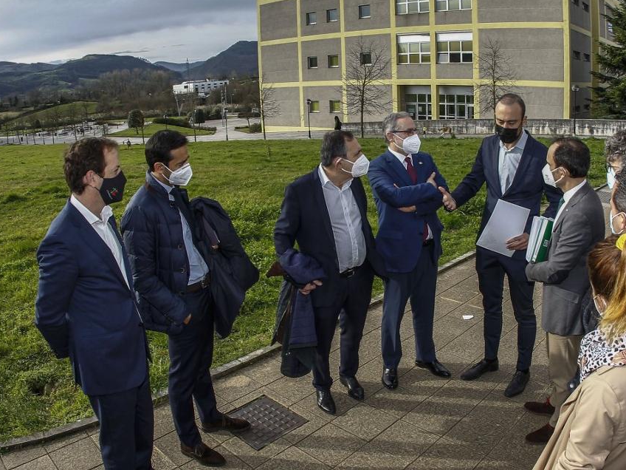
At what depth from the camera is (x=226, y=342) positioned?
19.7ft

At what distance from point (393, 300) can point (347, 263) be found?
56 cm

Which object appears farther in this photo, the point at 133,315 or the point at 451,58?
the point at 451,58

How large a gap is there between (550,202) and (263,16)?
5279cm

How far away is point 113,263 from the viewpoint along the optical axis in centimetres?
329

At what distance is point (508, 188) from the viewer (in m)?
4.56

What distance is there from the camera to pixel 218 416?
4.47 m

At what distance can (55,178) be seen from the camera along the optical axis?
55.3 feet

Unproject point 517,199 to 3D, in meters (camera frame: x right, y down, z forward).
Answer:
(1.67, -0.29, 4.56)

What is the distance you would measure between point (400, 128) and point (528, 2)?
133 feet

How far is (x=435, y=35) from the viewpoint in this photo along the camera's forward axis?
42352mm

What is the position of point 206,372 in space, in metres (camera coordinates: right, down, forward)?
(-0.77, 1.00, 4.33)

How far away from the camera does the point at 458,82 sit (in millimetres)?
42060

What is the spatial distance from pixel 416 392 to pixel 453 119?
37994mm

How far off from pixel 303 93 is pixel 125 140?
52.8 feet

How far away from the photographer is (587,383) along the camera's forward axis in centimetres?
215

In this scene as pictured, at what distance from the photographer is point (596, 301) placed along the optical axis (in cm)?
228

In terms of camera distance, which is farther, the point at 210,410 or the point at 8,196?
the point at 8,196

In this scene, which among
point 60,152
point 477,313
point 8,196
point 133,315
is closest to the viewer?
point 133,315

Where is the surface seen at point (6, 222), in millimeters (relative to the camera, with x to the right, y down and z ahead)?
(-5981, -269, 11950)

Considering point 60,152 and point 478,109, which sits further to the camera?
point 478,109

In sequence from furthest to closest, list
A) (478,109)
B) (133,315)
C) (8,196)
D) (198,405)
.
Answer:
(478,109) > (8,196) > (198,405) > (133,315)

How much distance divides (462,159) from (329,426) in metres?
15.8
